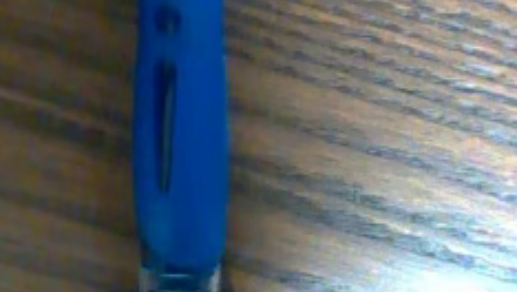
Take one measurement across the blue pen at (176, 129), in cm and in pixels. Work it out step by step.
Actual size: about 1.2 cm
Edges: (133, 129), (226, 129)
Apparent size = 226 - 133 = 93 px
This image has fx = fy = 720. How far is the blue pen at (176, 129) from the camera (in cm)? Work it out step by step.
Distance = focal length * actual size / apparent size = 720 * 1.2 / 93 = 9.3 cm
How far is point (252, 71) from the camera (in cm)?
9.6
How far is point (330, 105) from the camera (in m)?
0.10
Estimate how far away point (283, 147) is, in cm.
9.7
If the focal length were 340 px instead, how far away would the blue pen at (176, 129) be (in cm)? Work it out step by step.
Distance = focal length * actual size / apparent size = 340 * 1.2 / 93 = 4.4 cm
